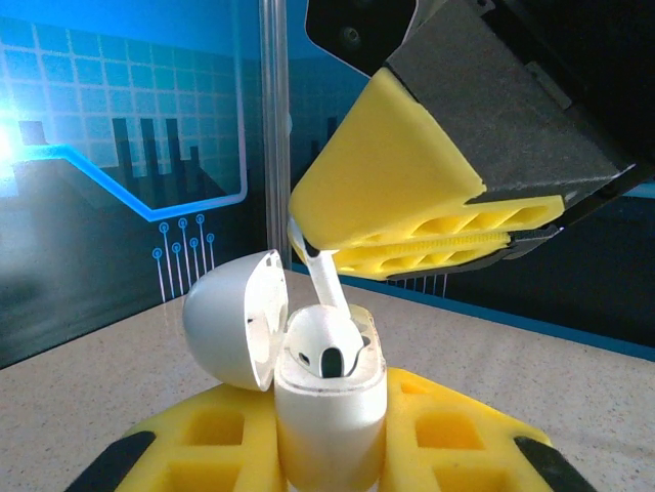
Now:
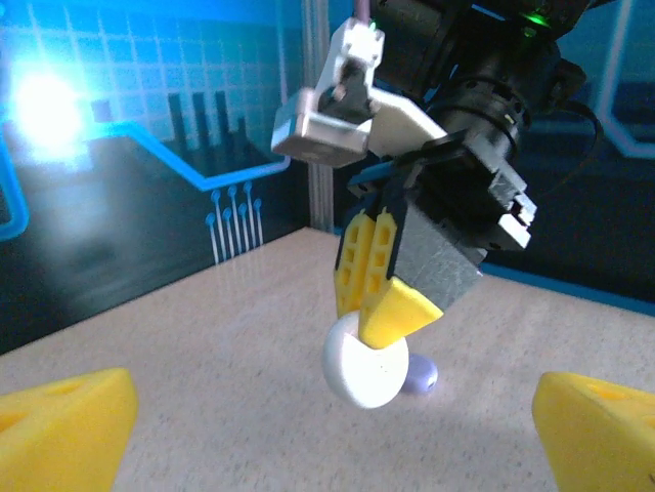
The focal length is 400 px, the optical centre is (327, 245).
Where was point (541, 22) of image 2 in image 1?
moved
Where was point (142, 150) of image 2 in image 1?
[80, 176]
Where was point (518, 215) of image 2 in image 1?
moved
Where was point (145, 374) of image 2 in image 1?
[65, 436]
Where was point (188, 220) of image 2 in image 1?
[132, 255]
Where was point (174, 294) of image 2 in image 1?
[111, 337]
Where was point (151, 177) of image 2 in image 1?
[90, 207]
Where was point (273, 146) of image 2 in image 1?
moved
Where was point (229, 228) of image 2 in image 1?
[179, 263]
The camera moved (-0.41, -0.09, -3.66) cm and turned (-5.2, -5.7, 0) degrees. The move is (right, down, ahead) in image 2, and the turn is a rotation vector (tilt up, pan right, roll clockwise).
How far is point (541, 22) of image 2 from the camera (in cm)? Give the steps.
Match in image 1: it moved, so can't triangulate
Estimated depth ~ 20.5 cm
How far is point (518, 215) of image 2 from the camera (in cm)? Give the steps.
Match in image 1: it moved, so can't triangulate
Estimated depth ~ 19.6 cm
